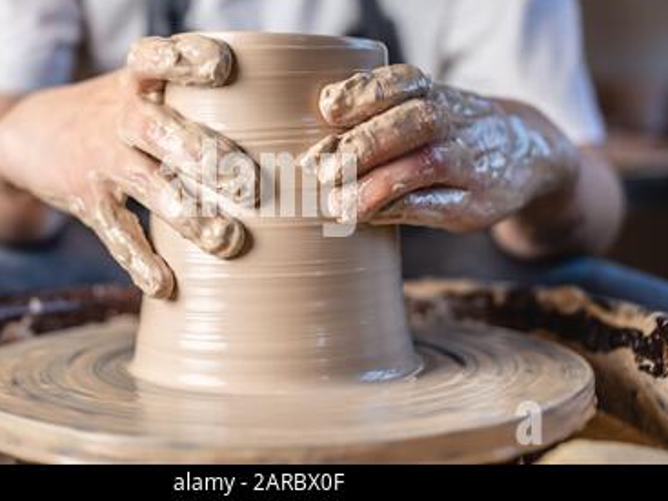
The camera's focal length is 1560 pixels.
Along whichever side is longest, how long is the clay vessel, in m? The real-world length of the clay vessel comes to approximately 0.185 meters.
From this photo, how wide is the clay vessel, in m? To fit around the clay vessel, the fingers should spread 0.128 meters.
Camera-to-clay vessel range, in m? The distance between the lens and the clay vessel is 0.810 meters.
